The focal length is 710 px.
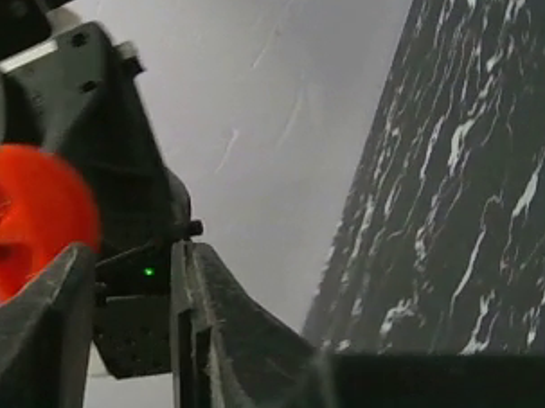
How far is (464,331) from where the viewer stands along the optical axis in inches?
17.68

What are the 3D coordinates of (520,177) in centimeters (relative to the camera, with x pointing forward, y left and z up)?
(43.5, -14.2, 1.6)

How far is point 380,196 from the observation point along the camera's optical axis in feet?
2.282

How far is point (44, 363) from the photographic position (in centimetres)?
10.0

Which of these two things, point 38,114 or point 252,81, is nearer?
point 38,114

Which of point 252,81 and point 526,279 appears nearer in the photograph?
point 526,279

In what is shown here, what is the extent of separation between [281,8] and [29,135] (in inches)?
21.38

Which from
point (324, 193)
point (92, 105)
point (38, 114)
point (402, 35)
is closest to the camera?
point (92, 105)

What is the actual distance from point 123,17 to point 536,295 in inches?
21.92

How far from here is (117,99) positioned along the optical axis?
28.6cm

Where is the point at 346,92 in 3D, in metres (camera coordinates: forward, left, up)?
(0.816, -0.081, 0.127)

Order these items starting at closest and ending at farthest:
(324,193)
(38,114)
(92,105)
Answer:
(92,105) < (38,114) < (324,193)

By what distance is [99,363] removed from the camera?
420 mm

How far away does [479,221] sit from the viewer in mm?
474

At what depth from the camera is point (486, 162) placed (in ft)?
1.596

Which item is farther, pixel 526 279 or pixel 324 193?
pixel 324 193

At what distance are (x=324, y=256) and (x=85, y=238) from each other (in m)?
0.674

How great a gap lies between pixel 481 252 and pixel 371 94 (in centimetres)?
39.1

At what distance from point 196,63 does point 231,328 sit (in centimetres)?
72.7

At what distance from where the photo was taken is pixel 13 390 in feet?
0.263

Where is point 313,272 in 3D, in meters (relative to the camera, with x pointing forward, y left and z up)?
(0.863, -0.046, -0.081)

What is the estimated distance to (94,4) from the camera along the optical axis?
770 mm
